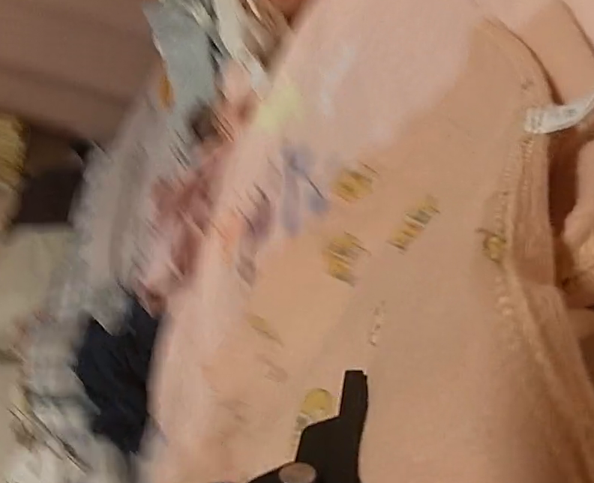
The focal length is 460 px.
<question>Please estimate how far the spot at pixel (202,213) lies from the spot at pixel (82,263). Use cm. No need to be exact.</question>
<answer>Approximately 64 cm.</answer>
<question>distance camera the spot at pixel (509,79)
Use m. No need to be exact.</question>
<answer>Approximately 0.16 m.</answer>
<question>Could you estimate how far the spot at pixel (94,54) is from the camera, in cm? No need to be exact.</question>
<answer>Approximately 136 cm.</answer>
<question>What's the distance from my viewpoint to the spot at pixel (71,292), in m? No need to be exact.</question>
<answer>Approximately 1.08 m.</answer>
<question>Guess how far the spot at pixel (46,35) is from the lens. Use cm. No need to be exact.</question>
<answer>Approximately 127 cm.</answer>
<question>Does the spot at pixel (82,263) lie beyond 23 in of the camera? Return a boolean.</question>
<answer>True</answer>
